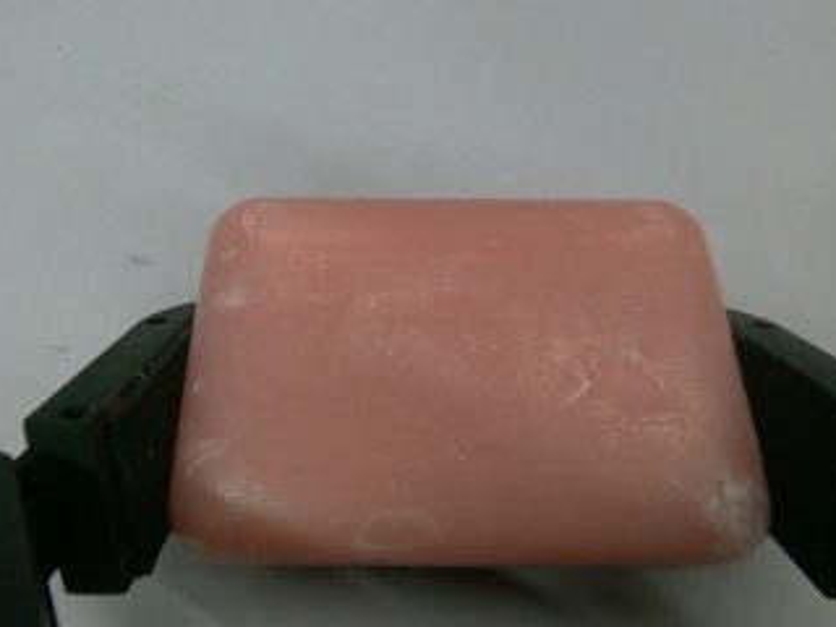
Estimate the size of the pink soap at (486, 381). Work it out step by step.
Real size ≈ 6.9 cm
Opposite edges: (186, 381), (740, 381)
Size in the image = 740 - 186 = 554 px
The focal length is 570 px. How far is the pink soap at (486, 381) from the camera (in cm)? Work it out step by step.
Distance from the camera = focal length · real size / size in the image = 570 · 6.9 / 554 = 7.1 cm
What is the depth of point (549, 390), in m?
0.068
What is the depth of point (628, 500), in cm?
6.4
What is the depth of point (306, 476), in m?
0.065
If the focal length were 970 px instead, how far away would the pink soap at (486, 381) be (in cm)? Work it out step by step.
Distance from the camera = focal length · real size / size in the image = 970 · 6.9 / 554 = 12.1 cm
